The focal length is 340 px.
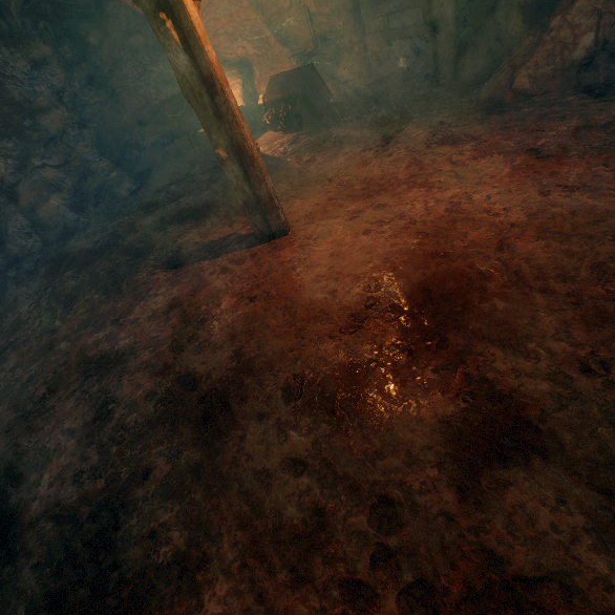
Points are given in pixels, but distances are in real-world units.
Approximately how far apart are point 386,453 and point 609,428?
1350 mm

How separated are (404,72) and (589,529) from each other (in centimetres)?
1019

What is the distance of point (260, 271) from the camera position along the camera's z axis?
184 inches

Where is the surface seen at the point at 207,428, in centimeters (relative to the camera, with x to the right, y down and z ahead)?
(-90, 109, 303)

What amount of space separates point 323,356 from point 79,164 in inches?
418

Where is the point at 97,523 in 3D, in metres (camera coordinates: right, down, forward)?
(-1.72, 1.76, 2.76)

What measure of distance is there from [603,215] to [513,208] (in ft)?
2.64

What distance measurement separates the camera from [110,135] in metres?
10.9

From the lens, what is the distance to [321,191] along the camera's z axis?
19.2ft

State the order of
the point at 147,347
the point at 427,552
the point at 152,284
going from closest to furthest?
the point at 427,552
the point at 147,347
the point at 152,284

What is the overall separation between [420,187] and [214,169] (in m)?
6.41

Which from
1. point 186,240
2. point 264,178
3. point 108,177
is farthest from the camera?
point 108,177

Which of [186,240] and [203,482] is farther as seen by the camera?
[186,240]

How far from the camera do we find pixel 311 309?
12.1 ft

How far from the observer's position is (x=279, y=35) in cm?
1139

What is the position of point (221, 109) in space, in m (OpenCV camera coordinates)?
(-1.02, -2.37, 4.03)

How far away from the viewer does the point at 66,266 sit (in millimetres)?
7567

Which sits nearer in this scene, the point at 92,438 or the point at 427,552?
the point at 427,552

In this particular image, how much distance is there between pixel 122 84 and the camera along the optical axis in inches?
407

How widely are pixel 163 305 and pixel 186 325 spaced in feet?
2.47

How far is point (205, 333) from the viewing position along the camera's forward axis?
4.09 meters

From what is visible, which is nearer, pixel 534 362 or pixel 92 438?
pixel 534 362

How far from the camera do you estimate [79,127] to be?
32.6 ft
